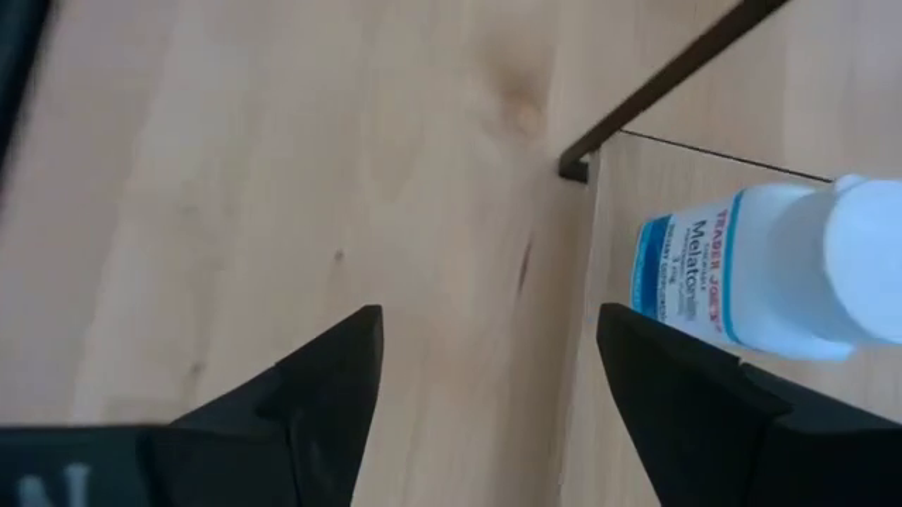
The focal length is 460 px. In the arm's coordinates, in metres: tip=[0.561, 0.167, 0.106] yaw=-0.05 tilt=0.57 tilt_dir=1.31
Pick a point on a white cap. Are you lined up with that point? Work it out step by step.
White cap: at (863, 234)
Spot straight below the gripper: (440, 335)
Gap right in the picture ~ 0.084 m
Gap up in the picture ~ 0.021 m
Picture right, in the arm's axes = (cos(yaw), sin(yaw)) = (cos(-0.05), sin(-0.05)) = (0.999, -0.050)
Picture up, in the arm's axes = (-sin(yaw), cos(yaw)) = (0.050, 0.999)
Move = gap right * picture right + gap up * picture up = 0.084 * (0.999, -0.050) + 0.021 * (0.050, 0.999) = (0.085, 0.017) m
New position = tip + move = (0.561, 0.167) + (0.085, 0.017) = (0.646, 0.184) m
Distance to move = sqrt(0.085**2 + 0.017**2) = 0.087 m
Lined up (within 0.02 m)? 0.087 >= 0.02, so no
